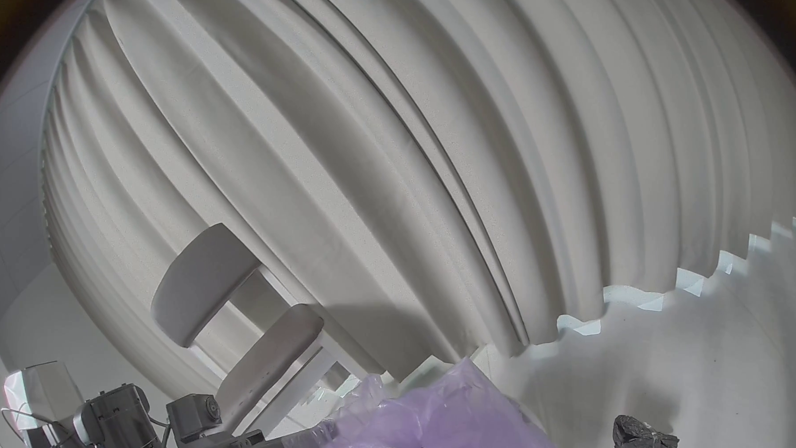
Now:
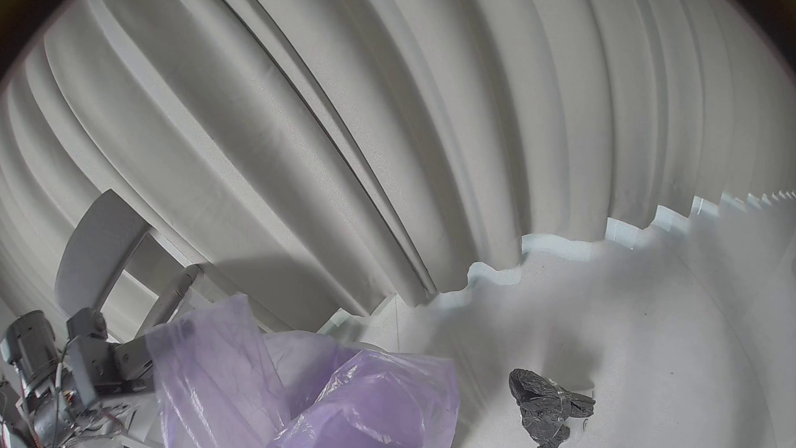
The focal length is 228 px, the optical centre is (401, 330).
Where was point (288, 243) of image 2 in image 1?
[397, 294]
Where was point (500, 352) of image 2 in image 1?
[588, 401]
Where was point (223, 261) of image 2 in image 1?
[334, 305]
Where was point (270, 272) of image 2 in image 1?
[375, 318]
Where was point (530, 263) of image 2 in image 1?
[611, 314]
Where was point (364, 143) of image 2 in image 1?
[484, 215]
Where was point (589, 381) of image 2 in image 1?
[669, 425]
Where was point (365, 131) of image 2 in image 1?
[486, 205]
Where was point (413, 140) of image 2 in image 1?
[523, 213]
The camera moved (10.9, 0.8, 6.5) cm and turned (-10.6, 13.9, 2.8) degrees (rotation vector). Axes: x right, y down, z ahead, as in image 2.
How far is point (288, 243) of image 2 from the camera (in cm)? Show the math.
Match in image 1: (397, 294)
Lens distortion: too large to triangulate
Depth ≈ 49.0 cm
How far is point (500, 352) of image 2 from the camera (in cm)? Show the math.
Match in image 1: (588, 401)
Lens distortion: too large to triangulate
Depth ≈ 45.7 cm
